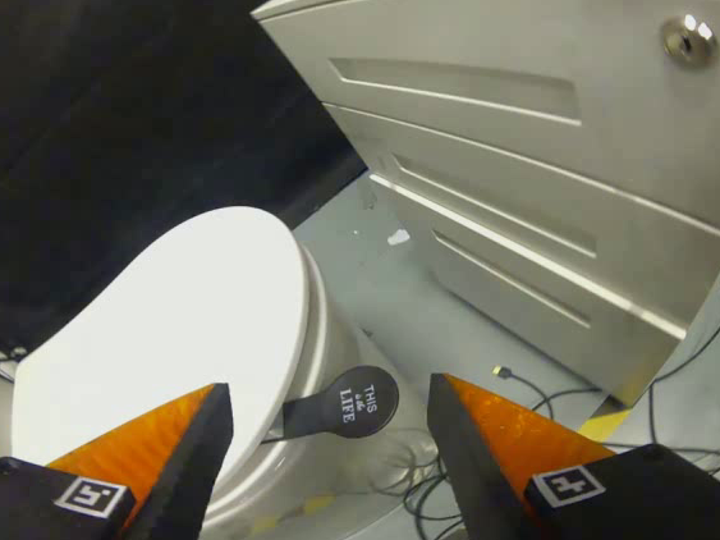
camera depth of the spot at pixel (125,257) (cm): 108
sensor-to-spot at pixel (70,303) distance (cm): 108
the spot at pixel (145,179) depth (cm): 95
